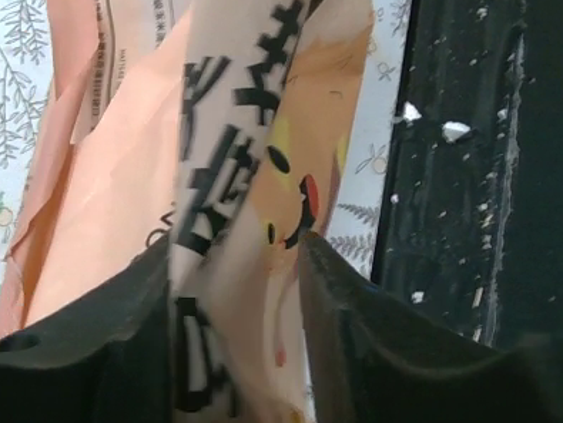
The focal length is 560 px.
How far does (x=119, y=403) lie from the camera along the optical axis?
72 millimetres

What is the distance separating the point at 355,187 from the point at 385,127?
0.036m

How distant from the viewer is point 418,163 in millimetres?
301

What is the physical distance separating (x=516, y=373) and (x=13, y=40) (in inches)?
10.57

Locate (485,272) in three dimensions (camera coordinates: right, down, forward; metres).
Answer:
(0.109, 0.032, 0.307)

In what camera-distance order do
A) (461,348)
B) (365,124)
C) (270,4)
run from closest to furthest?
(461,348) < (270,4) < (365,124)

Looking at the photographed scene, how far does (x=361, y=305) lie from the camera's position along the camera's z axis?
0.095 metres

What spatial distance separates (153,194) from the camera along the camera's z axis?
0.145 meters

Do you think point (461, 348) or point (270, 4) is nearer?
point (461, 348)

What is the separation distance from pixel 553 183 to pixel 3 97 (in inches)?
11.46

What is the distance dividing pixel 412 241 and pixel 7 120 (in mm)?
209

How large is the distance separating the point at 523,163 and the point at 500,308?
8.1 centimetres

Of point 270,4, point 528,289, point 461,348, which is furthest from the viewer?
point 528,289

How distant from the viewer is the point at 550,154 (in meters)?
0.319

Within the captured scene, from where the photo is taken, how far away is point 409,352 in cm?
7.3

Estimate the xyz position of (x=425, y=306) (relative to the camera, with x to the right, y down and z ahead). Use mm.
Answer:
(75, 49, 299)

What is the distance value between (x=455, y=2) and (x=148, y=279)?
10.73 inches

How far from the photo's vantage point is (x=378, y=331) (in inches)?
3.29

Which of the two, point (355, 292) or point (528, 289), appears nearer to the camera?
point (355, 292)

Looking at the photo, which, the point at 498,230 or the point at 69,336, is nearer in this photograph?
the point at 69,336

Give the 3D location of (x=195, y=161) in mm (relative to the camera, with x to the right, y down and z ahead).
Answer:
(-18, -10, 116)

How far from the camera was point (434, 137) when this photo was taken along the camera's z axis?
0.304 meters

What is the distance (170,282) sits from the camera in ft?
0.363
